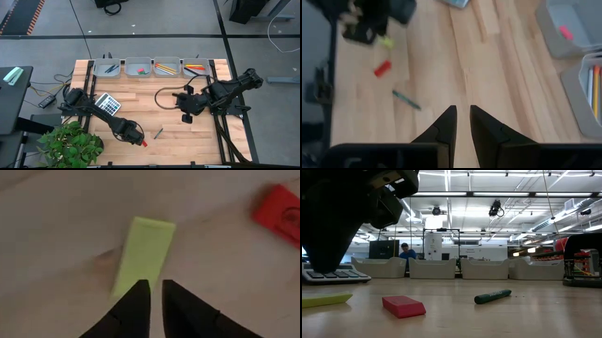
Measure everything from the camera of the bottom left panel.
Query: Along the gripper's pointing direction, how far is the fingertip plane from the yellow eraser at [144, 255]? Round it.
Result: 3 cm
